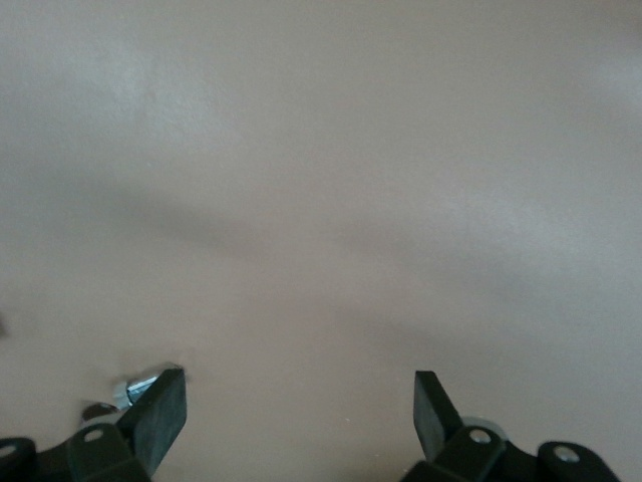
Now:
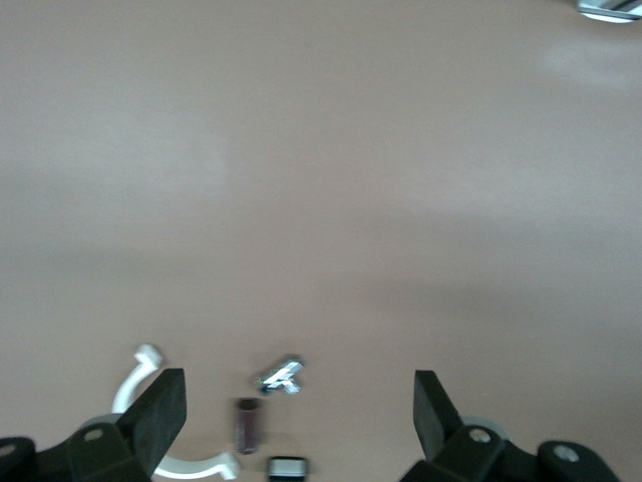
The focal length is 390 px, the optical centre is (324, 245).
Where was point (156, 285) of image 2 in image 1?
[13, 233]
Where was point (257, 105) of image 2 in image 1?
[202, 24]
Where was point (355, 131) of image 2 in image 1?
[328, 96]
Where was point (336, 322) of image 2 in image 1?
[242, 340]
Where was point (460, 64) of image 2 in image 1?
[491, 45]
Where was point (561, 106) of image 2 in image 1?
[604, 139]
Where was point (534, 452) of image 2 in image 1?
on the gripper
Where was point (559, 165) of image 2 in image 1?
[579, 214]
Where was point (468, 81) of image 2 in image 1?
[495, 71]
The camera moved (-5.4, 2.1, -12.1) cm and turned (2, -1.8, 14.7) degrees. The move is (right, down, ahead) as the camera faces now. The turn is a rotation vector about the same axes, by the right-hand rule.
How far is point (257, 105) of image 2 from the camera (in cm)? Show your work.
Same point in image 1: (202, 24)
Lens distortion: small
With the camera's turn undone = (202, 24) rotated by (-2, 1.8, -14.7) degrees = (168, 79)
Parallax in x = 168 − 257 = -89 px
Pixels from centre = 168 − 324 = -156 px
Depth = (focal length × move right − pixels from centre × move ahead) ÷ parallax = (390 × (-5.4) − (-156) × (-12.1)) ÷ (-89) = (-2106 − 1887.6) ÷ (-89) = -3993.6 ÷ (-89) = 44.9 cm
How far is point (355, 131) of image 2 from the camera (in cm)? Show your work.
Same point in image 1: (328, 96)
Lens distortion: small
With the camera's turn undone = (328, 96) rotated by (-2, 1.8, -14.7) degrees = (304, 114)
Parallax in x = 304 − 355 = -51 px
Pixels from centre = 304 − 324 = -20 px
Depth = (focal length × move right − pixels from centre × move ahead) ÷ parallax = (390 × (-5.4) − (-20) × (-12.1)) ÷ (-51) = (-2106 − 242) ÷ (-51) = -2348 ÷ (-51) = 46.0 cm
